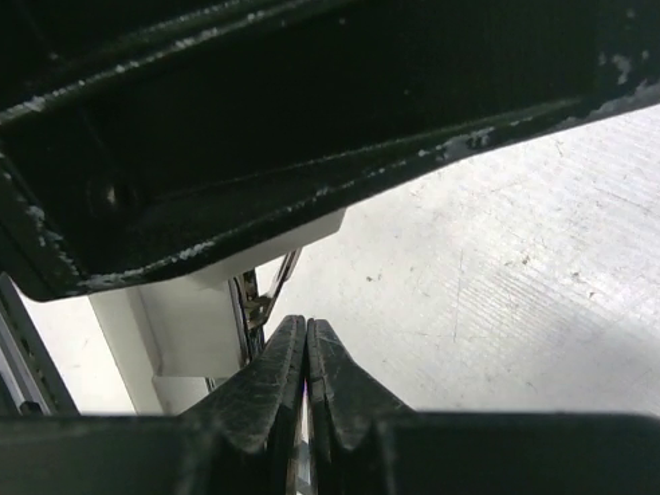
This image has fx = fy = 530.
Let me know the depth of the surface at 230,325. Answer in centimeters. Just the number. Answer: 11.6
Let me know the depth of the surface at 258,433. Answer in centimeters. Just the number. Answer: 6.8
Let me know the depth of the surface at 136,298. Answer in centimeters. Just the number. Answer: 11.0
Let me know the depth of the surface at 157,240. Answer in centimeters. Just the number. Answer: 6.6
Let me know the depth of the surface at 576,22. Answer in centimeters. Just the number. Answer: 6.0
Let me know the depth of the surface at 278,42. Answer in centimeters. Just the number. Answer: 6.1
